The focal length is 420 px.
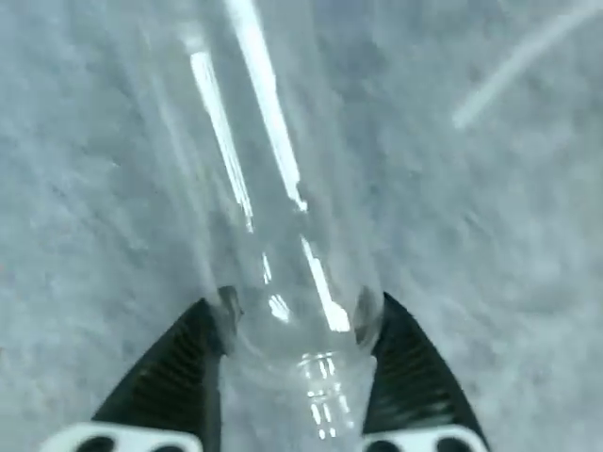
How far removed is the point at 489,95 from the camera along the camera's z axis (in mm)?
113

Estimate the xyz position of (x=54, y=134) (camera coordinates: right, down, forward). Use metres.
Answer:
(-0.070, -0.025, 0.115)

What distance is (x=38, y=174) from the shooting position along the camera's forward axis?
117 millimetres

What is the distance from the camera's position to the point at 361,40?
0.360 feet

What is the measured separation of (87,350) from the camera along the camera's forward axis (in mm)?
128

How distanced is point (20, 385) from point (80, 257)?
0.047 m

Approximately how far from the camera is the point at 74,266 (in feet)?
0.401

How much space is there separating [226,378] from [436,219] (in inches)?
3.10

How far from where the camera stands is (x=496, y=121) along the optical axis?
114 mm

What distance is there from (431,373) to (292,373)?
4.5 cm

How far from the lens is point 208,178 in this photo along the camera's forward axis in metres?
0.117

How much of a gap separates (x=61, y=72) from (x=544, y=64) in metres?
0.126

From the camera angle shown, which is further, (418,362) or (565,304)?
(565,304)

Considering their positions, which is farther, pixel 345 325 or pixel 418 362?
pixel 345 325

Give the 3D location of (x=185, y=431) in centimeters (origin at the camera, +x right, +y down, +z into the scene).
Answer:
(-2.3, 3.8, 7.8)

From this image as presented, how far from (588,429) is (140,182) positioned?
0.156m

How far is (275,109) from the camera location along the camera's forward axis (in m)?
0.113

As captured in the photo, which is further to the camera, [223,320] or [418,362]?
[223,320]

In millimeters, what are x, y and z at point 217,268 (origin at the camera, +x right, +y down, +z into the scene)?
(-27, 12, 119)

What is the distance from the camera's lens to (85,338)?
0.416 feet
